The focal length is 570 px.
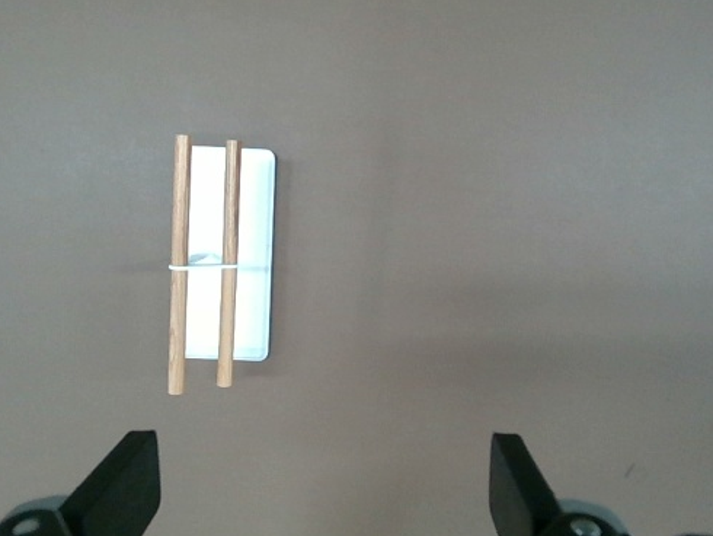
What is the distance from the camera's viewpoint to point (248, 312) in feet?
2.125

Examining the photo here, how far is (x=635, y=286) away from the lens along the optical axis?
2.199 ft

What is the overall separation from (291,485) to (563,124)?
1.743ft

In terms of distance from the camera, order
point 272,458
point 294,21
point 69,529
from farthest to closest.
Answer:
point 272,458, point 294,21, point 69,529

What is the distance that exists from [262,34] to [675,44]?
18.93 inches

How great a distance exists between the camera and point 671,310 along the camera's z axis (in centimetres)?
67.4

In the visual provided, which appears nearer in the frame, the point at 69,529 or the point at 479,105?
the point at 69,529

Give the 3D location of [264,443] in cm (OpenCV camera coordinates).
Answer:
(-10.9, 20.6, 66.7)

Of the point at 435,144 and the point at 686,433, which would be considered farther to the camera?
the point at 686,433

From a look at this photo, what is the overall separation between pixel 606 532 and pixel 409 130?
576 millimetres

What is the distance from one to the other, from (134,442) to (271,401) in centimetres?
52.8

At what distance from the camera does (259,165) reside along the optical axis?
634 mm

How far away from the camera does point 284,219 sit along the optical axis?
2.119 feet

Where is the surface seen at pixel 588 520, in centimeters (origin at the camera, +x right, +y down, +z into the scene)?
(4.8, 5.2, 11.6)

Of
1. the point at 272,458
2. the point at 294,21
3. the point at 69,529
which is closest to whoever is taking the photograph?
the point at 69,529

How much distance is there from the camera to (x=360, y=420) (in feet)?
2.197

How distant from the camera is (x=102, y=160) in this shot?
0.632 m

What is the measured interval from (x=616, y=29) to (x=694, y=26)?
95 millimetres

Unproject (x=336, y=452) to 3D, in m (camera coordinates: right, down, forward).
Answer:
(-0.023, 0.218, 0.672)

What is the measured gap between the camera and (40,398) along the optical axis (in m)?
0.652

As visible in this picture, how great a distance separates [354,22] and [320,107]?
0.336 ft

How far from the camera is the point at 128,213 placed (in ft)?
2.095

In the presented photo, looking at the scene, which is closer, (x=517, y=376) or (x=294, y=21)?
(x=294, y=21)
